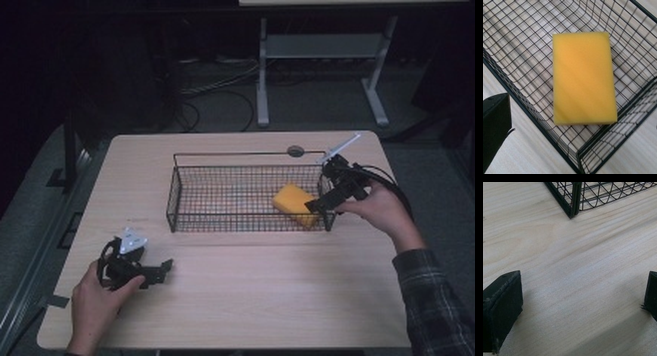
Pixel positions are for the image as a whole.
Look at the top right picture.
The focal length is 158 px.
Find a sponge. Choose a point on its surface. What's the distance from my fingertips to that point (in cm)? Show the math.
Where the fingertips would meet: pixel (580, 96), depth ≈ 11.2 cm
Sponge: pixel (583, 77), depth ≈ 16.5 cm
Forward = object depth - fingertip depth = 16.5 - 11.2 = 5.3 cm
Right of the fingertips ≈ 0.7 cm
Down from the fingertips ≈ -1.7 cm
Straight-line distance = sqrt(forward^2 + right^2 + down^2) = sqrt(5.3^2 + 0.7^2 + (-1.7)^2) = 5.6 cm
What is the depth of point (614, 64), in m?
0.221
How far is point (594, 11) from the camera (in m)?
0.239
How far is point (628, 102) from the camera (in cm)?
20.6
